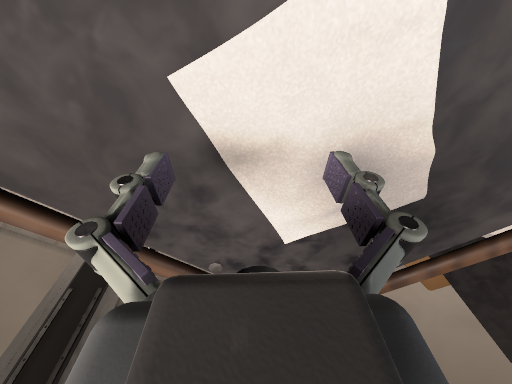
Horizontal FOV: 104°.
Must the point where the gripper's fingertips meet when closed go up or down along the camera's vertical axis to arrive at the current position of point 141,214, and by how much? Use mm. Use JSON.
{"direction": "down", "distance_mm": 30}

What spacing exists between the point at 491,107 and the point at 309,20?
0.16 meters

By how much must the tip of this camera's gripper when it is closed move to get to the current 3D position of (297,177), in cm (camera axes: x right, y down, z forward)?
(4.4, 0.5, 5.5)

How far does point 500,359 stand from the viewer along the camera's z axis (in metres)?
1.40

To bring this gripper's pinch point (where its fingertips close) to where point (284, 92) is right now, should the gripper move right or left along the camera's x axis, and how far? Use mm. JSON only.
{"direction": "right", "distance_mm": 24}

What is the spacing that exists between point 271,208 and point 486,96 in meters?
0.19

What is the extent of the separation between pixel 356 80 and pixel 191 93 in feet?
0.38

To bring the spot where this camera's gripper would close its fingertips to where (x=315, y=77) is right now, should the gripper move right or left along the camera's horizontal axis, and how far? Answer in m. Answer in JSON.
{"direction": "right", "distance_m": 0.045}

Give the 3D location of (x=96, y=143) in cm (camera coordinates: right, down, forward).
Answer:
(-13.1, -4.0, 16.4)

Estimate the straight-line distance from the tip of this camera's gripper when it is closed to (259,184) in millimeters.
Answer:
60

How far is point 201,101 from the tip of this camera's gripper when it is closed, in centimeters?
5.9

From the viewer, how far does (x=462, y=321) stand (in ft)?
5.28

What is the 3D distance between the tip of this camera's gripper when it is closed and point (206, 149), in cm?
5.3

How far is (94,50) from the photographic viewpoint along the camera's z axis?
0.12 meters

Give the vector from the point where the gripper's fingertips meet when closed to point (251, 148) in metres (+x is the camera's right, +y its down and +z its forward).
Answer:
(0.000, -0.018, 0.032)

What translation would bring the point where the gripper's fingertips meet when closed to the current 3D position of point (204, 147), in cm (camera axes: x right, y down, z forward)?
(-4.0, -1.9, 3.1)

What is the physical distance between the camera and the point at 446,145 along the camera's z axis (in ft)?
0.58

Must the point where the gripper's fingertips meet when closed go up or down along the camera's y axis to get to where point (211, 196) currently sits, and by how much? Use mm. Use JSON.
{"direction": "down", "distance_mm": 23}

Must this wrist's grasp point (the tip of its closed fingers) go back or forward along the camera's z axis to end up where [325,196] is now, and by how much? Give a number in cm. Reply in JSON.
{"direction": "forward", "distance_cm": 7.0}

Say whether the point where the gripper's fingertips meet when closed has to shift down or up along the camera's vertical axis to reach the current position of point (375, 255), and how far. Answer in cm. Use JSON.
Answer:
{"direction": "down", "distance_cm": 4.2}
